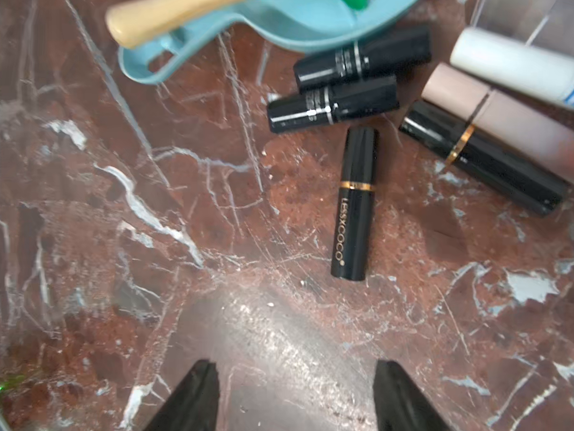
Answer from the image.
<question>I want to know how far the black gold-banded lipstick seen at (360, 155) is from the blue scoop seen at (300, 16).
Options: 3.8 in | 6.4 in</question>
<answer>3.8 in</answer>
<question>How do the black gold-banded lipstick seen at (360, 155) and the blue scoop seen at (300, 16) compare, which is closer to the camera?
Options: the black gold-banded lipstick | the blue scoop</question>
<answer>the black gold-banded lipstick</answer>
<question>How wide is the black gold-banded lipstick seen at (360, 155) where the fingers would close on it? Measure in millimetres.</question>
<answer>18 mm.</answer>
